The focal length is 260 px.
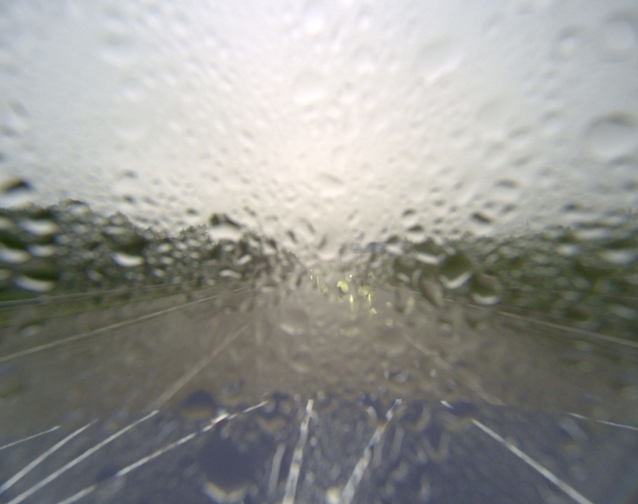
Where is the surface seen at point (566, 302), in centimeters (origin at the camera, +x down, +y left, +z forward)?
(139, -661, 708)

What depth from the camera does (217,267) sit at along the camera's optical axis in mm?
32519

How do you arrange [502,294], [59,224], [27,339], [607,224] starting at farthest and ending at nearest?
[607,224]
[59,224]
[502,294]
[27,339]

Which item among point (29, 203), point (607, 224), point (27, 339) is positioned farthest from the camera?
point (607, 224)

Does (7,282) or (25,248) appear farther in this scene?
(7,282)

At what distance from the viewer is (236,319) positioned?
840 cm

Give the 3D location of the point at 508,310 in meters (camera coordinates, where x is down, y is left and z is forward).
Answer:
(1.97, -6.22, 8.65)

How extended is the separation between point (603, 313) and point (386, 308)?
548 cm

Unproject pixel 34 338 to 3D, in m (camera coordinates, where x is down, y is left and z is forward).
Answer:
(2.30, 7.55, 6.45)

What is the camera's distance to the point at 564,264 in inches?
353

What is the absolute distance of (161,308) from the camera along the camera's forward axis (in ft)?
37.8

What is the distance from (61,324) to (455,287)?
15.4m

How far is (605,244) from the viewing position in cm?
843

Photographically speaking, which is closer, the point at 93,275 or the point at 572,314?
the point at 572,314

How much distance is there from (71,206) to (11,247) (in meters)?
17.8

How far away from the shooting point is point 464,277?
39.1 ft

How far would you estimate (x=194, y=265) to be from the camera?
32.3m

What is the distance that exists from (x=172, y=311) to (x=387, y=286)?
14716mm

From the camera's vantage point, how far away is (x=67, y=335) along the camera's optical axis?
6738 mm

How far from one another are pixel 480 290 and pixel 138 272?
55.8 m

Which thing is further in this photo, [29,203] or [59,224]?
[29,203]

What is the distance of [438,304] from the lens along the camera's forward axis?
13.3 m

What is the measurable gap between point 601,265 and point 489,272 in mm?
3765
